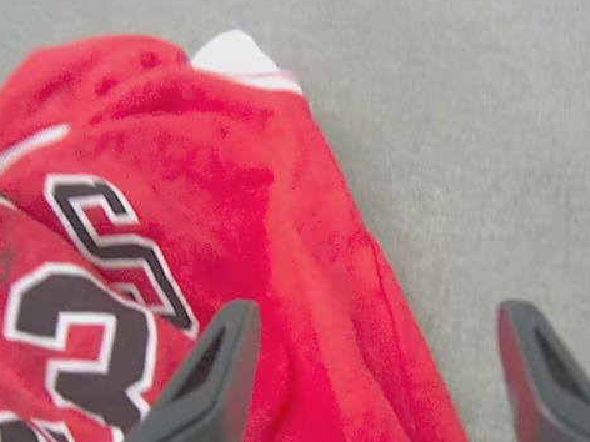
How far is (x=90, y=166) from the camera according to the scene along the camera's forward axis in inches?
8.71

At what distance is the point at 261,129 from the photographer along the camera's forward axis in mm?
244

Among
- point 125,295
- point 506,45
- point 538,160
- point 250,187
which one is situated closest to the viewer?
point 125,295

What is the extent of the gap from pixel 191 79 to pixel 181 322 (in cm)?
9.9

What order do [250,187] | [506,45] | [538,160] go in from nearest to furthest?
[250,187] < [538,160] < [506,45]

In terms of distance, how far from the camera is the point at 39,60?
0.268m

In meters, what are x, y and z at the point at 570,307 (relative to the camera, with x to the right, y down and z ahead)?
(0.108, 0.034, 0.227)

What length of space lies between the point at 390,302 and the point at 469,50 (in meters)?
0.176

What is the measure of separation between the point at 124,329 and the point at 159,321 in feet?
0.040

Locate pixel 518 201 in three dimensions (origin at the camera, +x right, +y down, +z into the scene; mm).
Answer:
(97, -9, 260)

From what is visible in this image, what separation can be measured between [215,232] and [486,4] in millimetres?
234

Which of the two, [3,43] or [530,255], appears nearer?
[530,255]

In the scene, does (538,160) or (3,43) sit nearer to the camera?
(538,160)

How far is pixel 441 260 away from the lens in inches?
9.65

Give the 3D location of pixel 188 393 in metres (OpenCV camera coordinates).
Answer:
(-0.015, 0.025, 0.087)

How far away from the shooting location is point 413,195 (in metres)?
0.267

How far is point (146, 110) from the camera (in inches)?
9.78

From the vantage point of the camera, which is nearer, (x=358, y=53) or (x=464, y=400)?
(x=464, y=400)

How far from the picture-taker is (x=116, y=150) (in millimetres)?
231

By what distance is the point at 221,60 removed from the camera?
275 millimetres

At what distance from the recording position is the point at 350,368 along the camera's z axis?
7.57 inches

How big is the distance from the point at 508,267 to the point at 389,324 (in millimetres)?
63

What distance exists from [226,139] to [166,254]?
52mm
